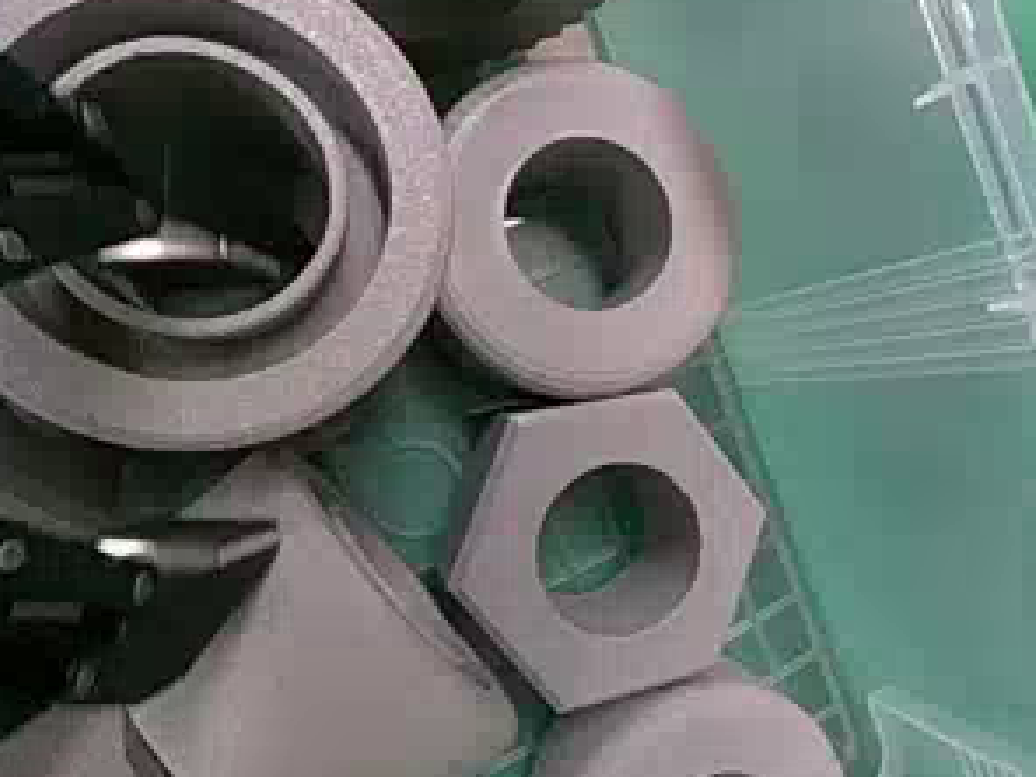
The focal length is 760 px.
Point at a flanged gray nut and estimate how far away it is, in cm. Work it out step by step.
Location: (610, 642)
Endpoints: (510, 419), (699, 671)
Span in pixels = sqrt((699 - 510)^2 + (671 - 419)^2) = 315 px
Physical span ≈ 9.5 cm
Distance from the camera = focal length * physical span / span in pixels = 760 * 9.5 / 315 = 22.9 cm
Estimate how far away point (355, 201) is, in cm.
15.5
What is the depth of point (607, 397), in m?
0.23
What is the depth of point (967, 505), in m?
0.20
